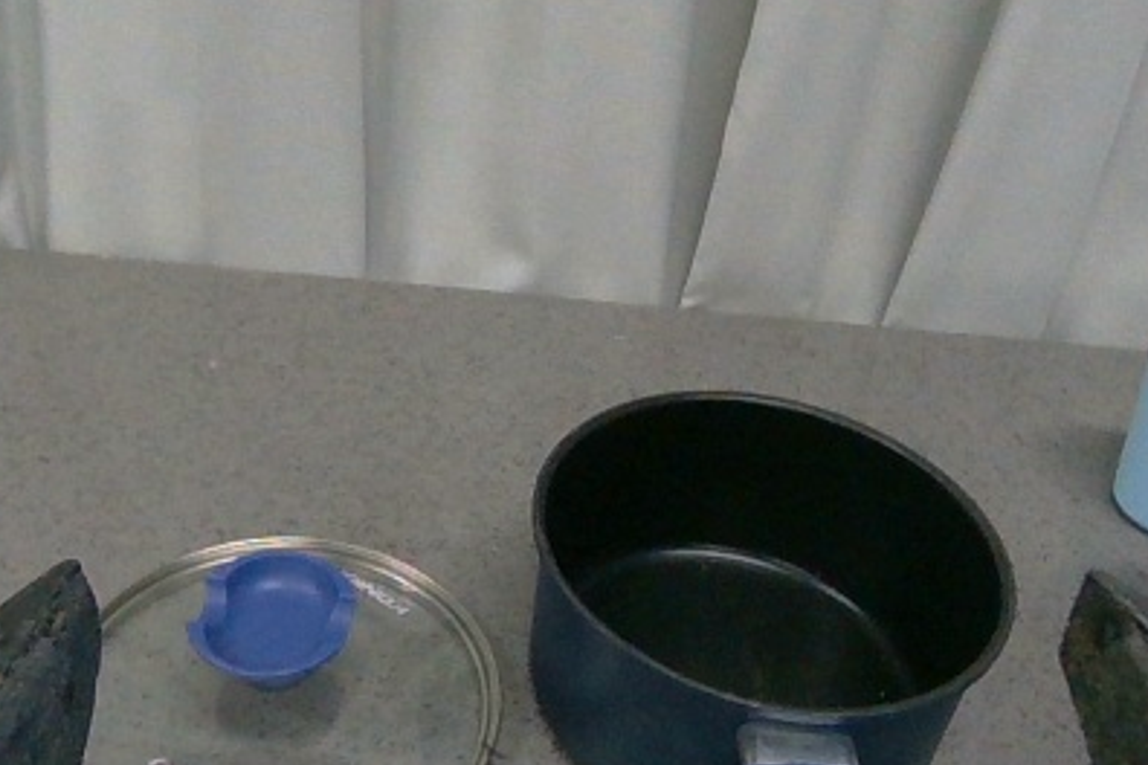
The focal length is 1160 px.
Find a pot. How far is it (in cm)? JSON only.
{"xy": [772, 609], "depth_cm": 49.1}
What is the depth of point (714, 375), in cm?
65.9
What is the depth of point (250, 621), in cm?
41.3
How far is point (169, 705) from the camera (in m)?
0.436
